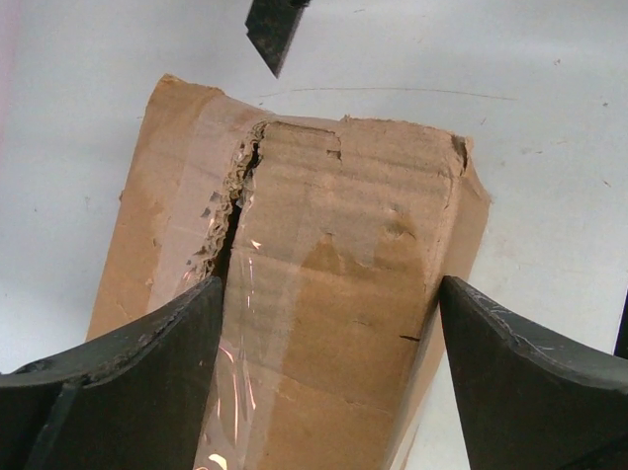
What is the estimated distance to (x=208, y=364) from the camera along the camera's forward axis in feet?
0.418

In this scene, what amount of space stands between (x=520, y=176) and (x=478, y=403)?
23.9 centimetres

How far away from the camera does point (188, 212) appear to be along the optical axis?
0.149m

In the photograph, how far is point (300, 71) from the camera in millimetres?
385

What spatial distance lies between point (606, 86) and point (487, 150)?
0.289 feet

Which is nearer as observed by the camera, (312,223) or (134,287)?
(312,223)

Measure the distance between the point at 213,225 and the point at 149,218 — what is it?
1.18 inches

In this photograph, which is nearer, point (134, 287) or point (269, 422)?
point (269, 422)

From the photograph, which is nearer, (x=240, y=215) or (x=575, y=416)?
(x=575, y=416)

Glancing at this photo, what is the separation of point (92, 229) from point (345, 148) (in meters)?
0.455

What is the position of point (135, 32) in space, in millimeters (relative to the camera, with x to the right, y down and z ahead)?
(-196, -224, 478)

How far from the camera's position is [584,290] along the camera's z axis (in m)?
0.282

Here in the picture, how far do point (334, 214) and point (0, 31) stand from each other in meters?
0.639

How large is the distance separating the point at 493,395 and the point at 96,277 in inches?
19.39

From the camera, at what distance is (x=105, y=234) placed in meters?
0.491

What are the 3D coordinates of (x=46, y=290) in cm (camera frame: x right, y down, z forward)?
(-32.3, 6.8, 53.2)

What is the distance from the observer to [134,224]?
0.162 metres

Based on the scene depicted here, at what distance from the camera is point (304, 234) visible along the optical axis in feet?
0.437

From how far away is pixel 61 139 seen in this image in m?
0.529

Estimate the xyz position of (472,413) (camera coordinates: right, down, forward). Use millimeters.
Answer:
(43, 48, 112)

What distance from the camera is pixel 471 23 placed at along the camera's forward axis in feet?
1.047

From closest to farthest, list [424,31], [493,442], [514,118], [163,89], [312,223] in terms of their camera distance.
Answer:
[493,442]
[312,223]
[163,89]
[514,118]
[424,31]

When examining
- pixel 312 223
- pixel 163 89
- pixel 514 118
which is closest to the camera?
pixel 312 223
